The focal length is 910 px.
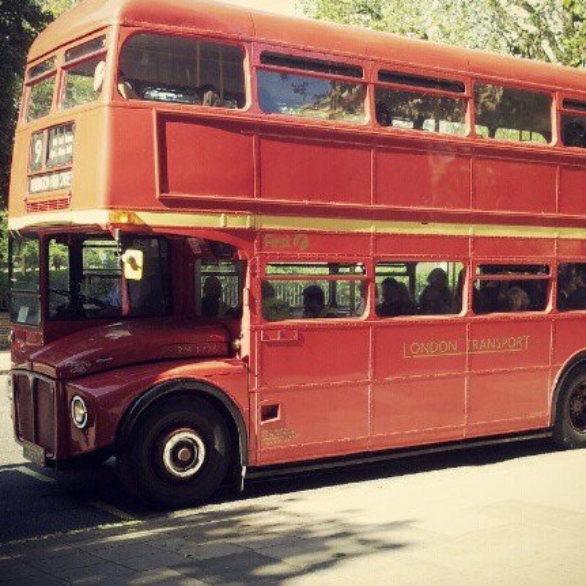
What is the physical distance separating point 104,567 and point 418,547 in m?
1.72

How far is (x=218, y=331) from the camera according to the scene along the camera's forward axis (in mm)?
6625

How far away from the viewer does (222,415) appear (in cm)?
647

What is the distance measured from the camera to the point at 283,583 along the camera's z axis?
4.64m

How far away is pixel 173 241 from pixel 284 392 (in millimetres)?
1384

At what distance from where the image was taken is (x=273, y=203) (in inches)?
254

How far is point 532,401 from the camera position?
26.4ft

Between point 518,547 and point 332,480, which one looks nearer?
point 518,547

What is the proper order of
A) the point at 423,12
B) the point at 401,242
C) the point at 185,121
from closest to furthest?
the point at 185,121, the point at 401,242, the point at 423,12

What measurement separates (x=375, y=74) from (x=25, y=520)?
4066 mm

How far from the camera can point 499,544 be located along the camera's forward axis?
5169mm

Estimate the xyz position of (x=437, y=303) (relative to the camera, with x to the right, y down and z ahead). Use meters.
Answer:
(1.18, 0.09, 7.46)

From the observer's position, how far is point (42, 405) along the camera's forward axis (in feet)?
21.1

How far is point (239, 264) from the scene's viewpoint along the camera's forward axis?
21.4 feet

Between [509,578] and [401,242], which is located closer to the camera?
[509,578]

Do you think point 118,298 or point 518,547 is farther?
point 118,298

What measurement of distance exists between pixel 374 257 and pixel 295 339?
934 mm

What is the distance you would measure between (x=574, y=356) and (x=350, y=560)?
163 inches

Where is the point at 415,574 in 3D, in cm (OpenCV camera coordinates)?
(63, 144, 471)

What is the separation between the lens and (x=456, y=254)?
7.49 m

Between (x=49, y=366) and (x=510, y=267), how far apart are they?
3943 mm

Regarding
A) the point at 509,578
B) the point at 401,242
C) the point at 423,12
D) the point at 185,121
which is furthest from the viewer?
the point at 423,12

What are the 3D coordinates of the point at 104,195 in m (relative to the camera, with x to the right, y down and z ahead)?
(-1.19, -0.62, 5.75)
